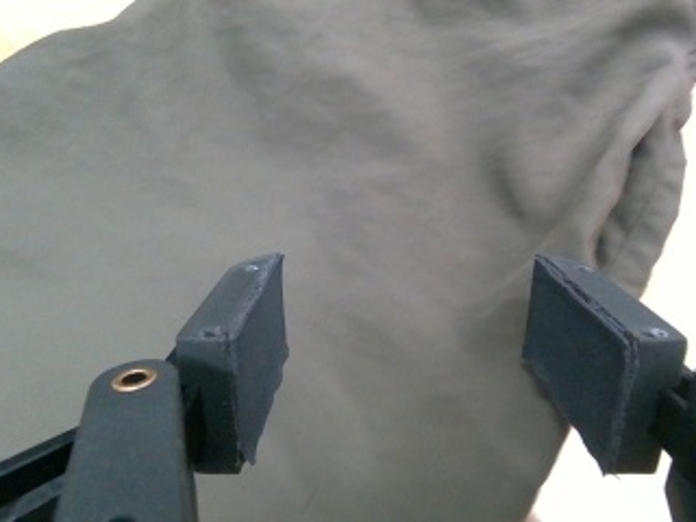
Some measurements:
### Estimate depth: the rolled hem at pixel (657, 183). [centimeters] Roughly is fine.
10 cm

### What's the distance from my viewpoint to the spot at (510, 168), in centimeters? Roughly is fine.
12 cm

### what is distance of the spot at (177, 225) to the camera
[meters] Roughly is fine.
0.14 m

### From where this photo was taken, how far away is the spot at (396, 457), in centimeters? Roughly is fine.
9 cm

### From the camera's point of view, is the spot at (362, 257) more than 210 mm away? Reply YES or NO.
NO

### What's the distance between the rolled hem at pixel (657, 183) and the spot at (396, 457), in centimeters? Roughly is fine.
8 cm

